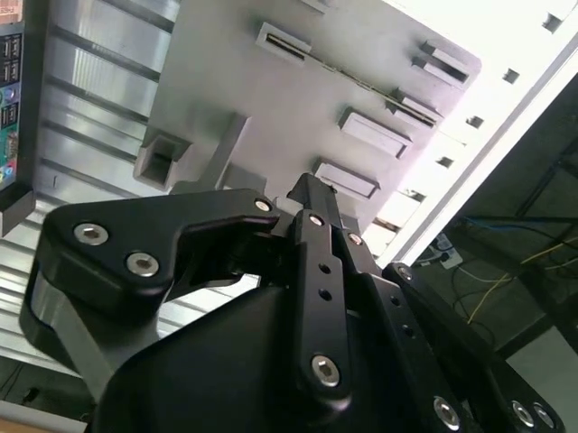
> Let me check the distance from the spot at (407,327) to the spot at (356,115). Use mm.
Around 213mm
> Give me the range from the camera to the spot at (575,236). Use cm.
Around 126.4cm
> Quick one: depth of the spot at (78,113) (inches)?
Around 11.8in
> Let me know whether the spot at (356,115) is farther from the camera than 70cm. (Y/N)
N
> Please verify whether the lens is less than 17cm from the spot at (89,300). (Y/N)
Y
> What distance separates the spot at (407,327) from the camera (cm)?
Around 8.8cm
